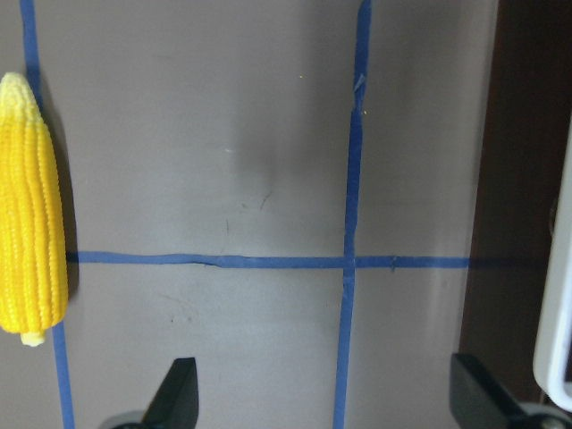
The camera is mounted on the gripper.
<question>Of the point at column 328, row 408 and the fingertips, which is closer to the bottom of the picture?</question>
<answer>the point at column 328, row 408</answer>
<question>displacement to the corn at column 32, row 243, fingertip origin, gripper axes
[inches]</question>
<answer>7.7 left, then 0.9 up, then 5.3 forward</answer>
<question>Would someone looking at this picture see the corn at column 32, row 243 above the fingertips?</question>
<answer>yes</answer>
